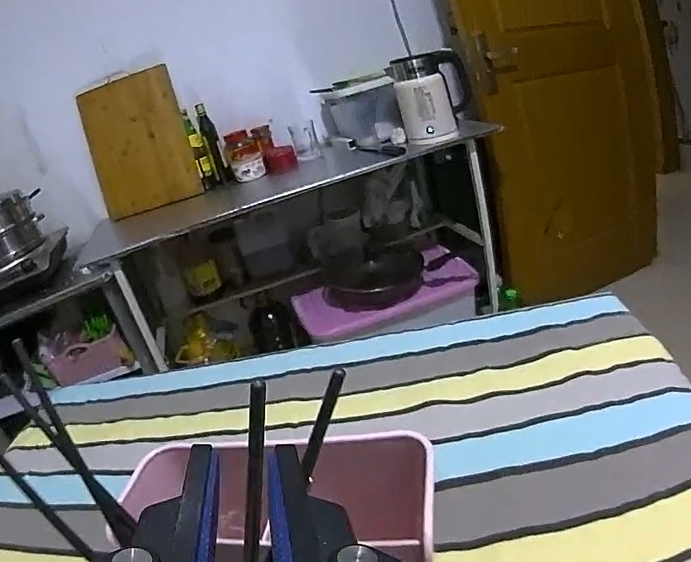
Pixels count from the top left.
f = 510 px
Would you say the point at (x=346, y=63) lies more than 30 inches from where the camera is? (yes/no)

Yes.

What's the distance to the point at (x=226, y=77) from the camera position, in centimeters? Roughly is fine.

Around 151 centimeters.

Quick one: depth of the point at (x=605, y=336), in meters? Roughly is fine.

Around 0.47 meters.

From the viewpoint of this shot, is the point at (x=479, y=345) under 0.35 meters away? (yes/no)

No.

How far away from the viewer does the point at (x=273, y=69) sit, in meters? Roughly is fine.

Around 1.55 meters.

